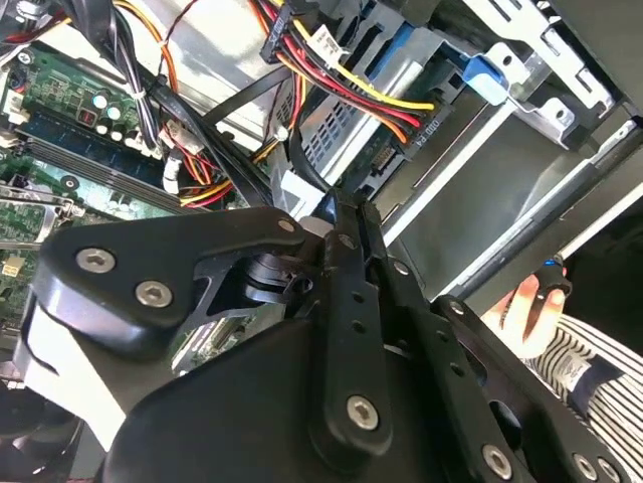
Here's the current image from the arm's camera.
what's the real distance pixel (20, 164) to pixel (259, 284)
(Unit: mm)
255 millimetres

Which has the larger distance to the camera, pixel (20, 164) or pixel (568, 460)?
pixel (20, 164)

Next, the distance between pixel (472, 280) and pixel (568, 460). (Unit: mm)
120 millimetres

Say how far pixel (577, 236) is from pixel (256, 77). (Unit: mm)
220 millimetres

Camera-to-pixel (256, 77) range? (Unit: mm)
279 millimetres

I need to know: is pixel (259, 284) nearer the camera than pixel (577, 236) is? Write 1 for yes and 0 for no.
1

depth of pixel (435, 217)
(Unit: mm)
252 millimetres

